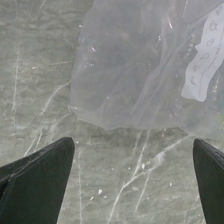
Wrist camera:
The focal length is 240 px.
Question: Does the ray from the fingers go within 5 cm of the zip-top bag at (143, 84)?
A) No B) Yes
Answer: A

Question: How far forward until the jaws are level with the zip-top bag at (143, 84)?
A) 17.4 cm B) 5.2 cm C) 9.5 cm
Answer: A

